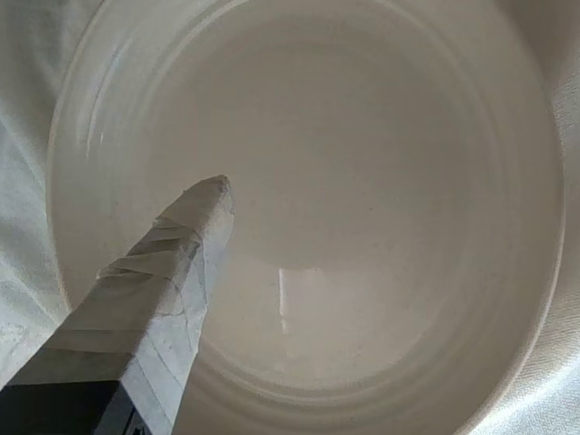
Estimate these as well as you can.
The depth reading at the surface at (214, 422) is 198 millimetres.
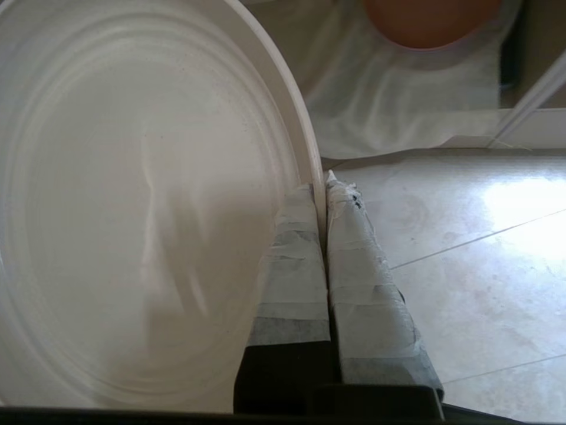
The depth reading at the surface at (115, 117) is 178 millimetres.
